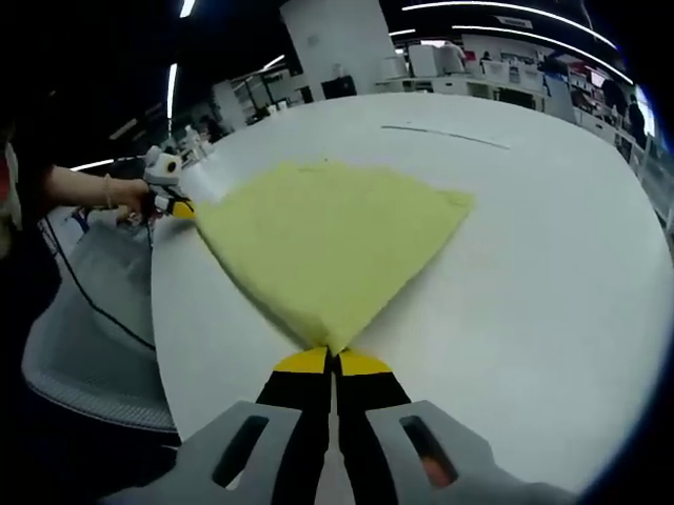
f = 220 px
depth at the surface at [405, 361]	121 millimeters.
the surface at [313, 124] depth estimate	673 millimeters.
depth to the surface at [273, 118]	1245 millimeters.
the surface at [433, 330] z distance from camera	129 millimeters.
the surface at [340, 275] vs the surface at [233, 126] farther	The surface at [233, 126].
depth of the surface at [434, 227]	184 millimeters.
